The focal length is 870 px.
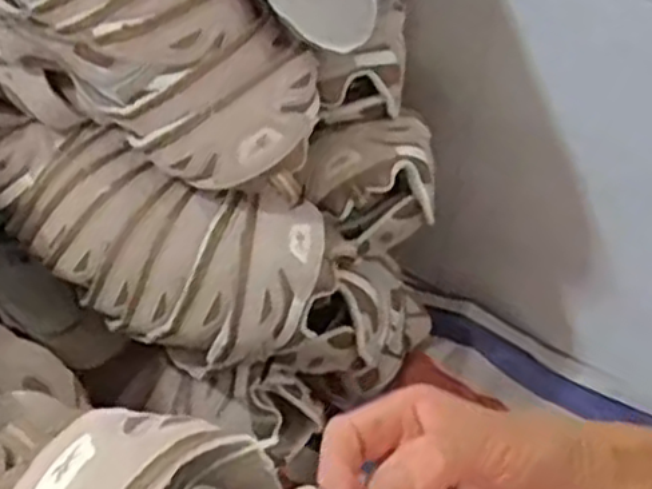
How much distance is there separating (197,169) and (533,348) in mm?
501

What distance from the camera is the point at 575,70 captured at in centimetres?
85.4

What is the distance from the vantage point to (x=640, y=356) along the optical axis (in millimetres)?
1061

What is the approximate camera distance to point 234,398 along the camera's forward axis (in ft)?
2.61

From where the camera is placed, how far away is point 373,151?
0.80 metres

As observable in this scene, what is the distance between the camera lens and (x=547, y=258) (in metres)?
1.03

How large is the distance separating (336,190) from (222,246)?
0.390 feet

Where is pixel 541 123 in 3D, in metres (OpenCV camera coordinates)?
(0.224, -0.126, 0.912)

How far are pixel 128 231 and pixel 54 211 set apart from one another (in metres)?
0.07

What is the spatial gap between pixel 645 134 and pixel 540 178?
0.13 m

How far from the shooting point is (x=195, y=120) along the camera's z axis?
26.53 inches

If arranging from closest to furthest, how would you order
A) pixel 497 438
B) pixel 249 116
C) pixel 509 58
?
pixel 497 438, pixel 249 116, pixel 509 58

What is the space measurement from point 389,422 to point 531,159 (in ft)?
2.15

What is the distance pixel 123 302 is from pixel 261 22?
0.26 meters

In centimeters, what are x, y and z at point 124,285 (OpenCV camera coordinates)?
(-17.1, 3.5, 73.7)

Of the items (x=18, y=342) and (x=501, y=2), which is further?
(x=501, y=2)

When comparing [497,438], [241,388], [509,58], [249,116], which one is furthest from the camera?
[509,58]

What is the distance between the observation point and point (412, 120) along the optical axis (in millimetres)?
815

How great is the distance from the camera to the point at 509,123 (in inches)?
36.94

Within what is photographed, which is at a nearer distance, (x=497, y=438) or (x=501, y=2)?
(x=497, y=438)

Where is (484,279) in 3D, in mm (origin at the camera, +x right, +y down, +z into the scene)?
(196, 44, 1086)

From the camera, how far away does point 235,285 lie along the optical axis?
0.70m
